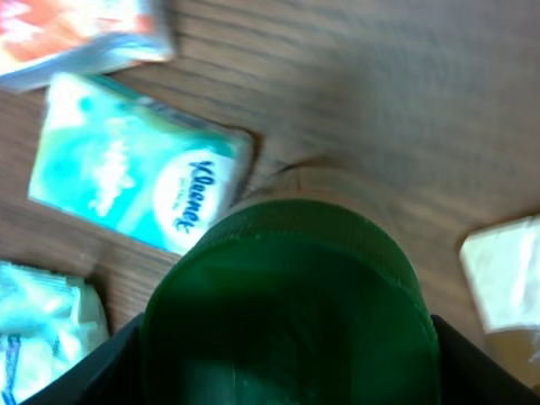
Measuring the gap starting at the orange Kleenex tissue pack near (18, 39) and ending at the gripper, which direction would the ruler point, from the camera's view, left or right?
right
Working left-to-right across the frame, which of the orange Kleenex tissue pack near (18, 39) and the green-lidded jar near (286, 322) gets handled last, the green-lidded jar near (286, 322) or the orange Kleenex tissue pack near (18, 39)?
the green-lidded jar
Using a camera frame where z increases straight out from the lens, is the z value of the orange Kleenex tissue pack near (18, 39) larger than that of the green-lidded jar near (286, 322)?
yes
Of the orange Kleenex tissue pack near (18, 39) and the green-lidded jar near (286, 322), is the green-lidded jar near (286, 322) the one that isn't nearer the camera?
no
